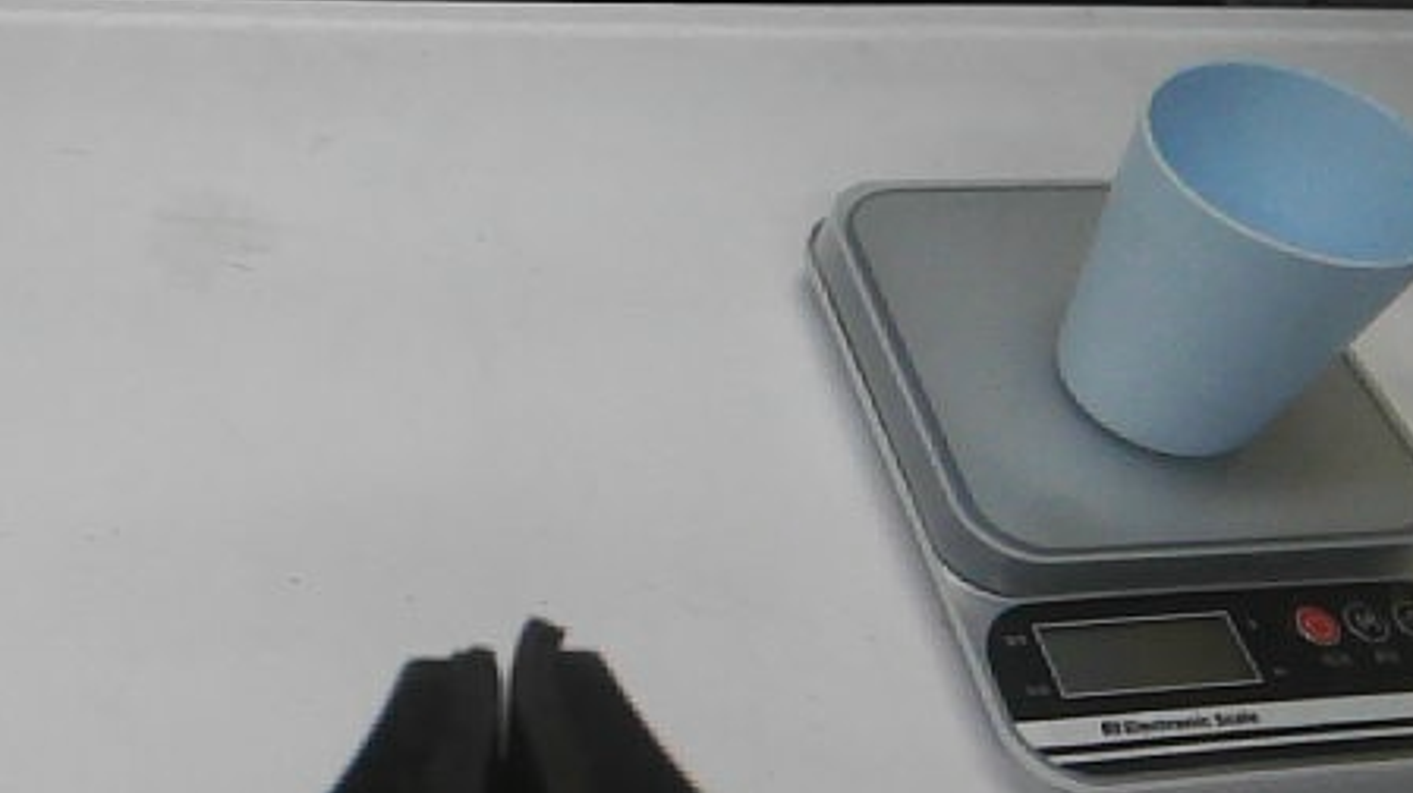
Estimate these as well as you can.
So the gripper opens to 1 inch. Is the cup at (1269,171) too wide for it? Format: JSON
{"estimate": true}
Move the scale at (1263,608), not the camera: which way, horizontally, gets it centred in the image? Format: JSON
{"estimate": "left"}
Down or up in the picture: which way must the cup at (1269,171) go to end up at the scale at (1263,608)? Format: JSON
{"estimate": "down"}
